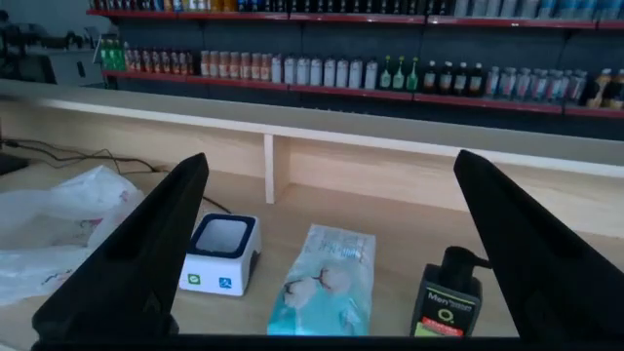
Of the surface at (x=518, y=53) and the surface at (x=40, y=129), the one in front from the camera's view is the surface at (x=40, y=129).
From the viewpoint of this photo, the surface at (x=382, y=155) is 59 centimeters away.
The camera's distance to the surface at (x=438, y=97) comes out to 174 centimeters.
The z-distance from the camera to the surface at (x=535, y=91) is 162 centimeters.
